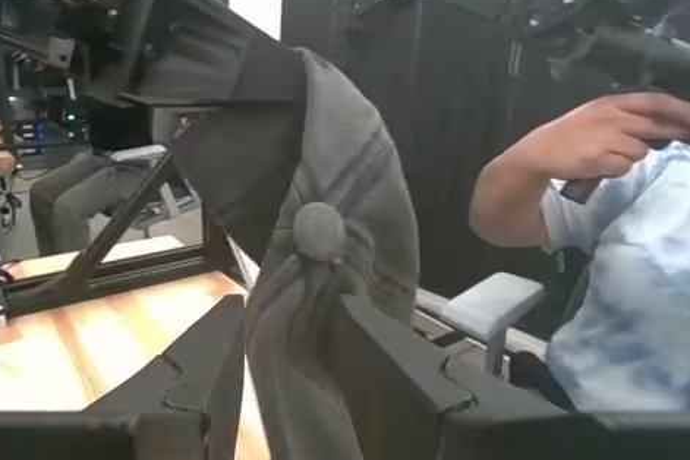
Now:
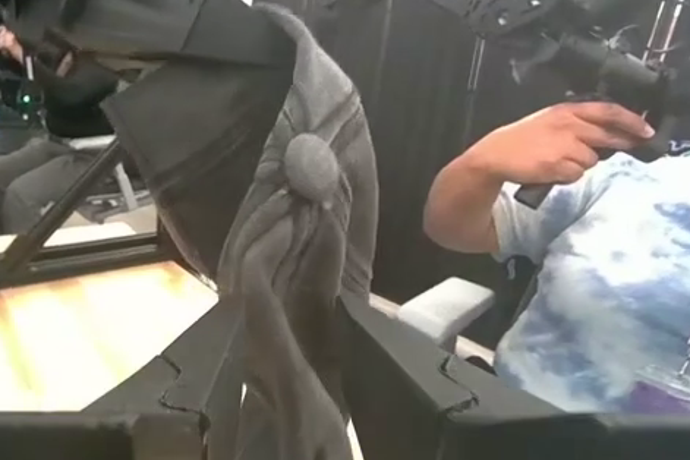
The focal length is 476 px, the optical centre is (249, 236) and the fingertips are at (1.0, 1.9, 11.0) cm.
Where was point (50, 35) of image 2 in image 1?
[122, 98]
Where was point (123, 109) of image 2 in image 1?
[185, 151]
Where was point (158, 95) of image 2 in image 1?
[215, 137]
